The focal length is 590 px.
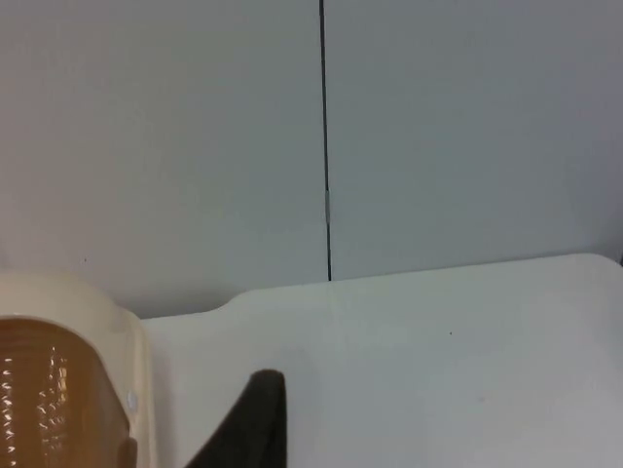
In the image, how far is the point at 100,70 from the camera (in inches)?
21.53

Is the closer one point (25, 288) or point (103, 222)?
point (25, 288)

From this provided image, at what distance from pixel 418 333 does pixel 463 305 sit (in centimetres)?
7.6

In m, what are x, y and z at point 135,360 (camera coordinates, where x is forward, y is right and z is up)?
(0.493, -0.144, -0.090)

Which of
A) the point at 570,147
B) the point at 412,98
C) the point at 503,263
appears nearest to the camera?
the point at 412,98

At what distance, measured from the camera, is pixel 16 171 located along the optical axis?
60.8 cm

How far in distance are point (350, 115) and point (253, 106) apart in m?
0.101

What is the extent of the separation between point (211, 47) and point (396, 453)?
1.381 feet

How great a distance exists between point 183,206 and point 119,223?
0.248ft

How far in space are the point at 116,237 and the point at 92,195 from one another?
0.062 metres

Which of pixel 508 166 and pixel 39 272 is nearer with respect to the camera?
pixel 39 272

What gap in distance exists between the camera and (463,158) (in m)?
0.667

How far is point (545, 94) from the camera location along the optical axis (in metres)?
0.625

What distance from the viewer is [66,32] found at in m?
0.521

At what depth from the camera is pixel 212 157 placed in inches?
24.59

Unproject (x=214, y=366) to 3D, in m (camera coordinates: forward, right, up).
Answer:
(0.669, -0.108, -0.130)

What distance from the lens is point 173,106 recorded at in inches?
22.82

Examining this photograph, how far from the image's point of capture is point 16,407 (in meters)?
0.384

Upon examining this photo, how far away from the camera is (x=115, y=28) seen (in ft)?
1.717

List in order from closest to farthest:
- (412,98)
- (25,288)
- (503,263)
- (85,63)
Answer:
(25,288) → (85,63) → (412,98) → (503,263)

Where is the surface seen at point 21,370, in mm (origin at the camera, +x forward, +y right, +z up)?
(391, -188, -78)

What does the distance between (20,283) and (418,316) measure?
0.448 meters

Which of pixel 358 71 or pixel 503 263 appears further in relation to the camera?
pixel 503 263
